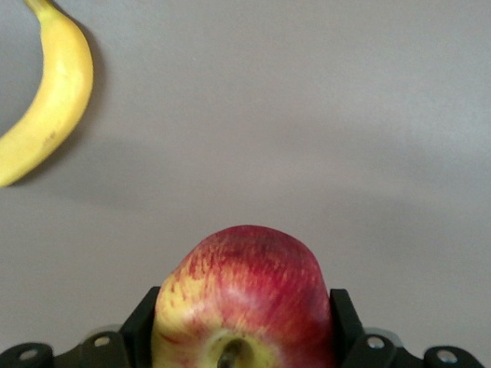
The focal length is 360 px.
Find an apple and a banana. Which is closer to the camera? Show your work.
Apple: pixel (242, 327), depth ≈ 12.0 cm
Banana: pixel (56, 109), depth ≈ 31.8 cm
Comparison: 12.0 < 31.8
Closer: apple
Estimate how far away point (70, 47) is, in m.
0.312
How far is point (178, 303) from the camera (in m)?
0.123
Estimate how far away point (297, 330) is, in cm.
12.1
